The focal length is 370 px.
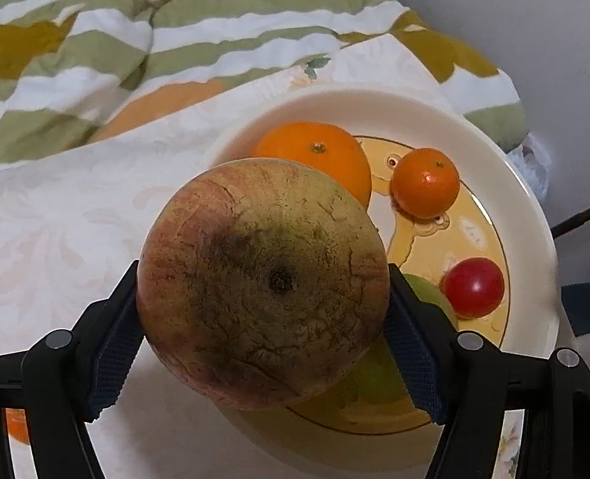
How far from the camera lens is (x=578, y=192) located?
0.55 m

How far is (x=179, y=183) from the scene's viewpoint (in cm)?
18.7

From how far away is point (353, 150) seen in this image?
15.4 cm

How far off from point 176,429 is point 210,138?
159 millimetres

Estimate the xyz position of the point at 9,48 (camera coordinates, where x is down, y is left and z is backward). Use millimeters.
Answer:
(-264, 425, -364)

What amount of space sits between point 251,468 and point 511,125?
483 millimetres

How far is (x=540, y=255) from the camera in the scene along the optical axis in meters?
0.17

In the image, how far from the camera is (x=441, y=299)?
13.6cm

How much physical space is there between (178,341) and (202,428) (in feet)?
0.30

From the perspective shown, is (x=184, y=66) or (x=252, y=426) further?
(x=184, y=66)

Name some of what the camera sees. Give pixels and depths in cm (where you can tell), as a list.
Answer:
- large brownish-green round fruit [263,284]: 8.2 cm
- partly hidden green apple [433,296]
- cream plate [388,106]: 19.4 cm
- small mandarin [425,183]: 17.3 cm
- red tomato [473,287]: 16.0 cm
- white floral cloth [2,254]: 15.0 cm

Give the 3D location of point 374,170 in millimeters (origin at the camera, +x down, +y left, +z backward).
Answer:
(-38, -46, -203)

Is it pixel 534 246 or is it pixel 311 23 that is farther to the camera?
pixel 311 23

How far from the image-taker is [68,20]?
0.43 meters

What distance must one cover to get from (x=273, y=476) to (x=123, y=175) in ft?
0.56

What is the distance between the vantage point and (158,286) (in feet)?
0.26

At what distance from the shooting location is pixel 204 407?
14.9cm

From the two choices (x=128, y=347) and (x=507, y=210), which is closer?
(x=128, y=347)
